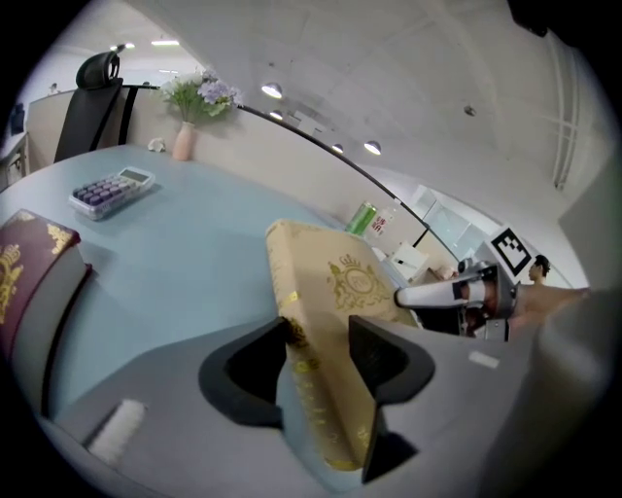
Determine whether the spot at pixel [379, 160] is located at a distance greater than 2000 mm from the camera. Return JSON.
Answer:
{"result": true}
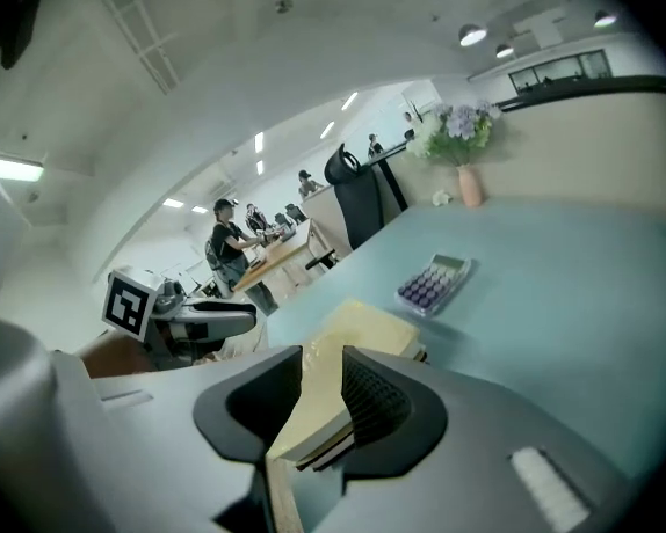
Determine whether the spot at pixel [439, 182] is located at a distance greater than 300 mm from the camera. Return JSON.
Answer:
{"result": true}
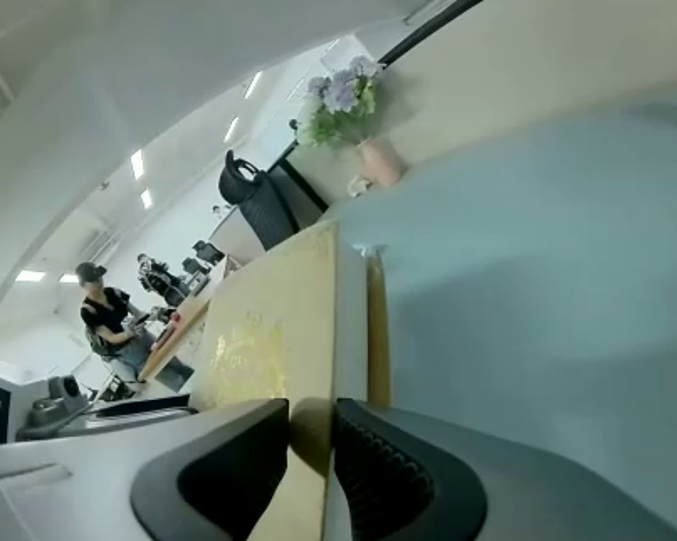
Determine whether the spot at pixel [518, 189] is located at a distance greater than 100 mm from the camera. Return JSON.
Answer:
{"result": true}
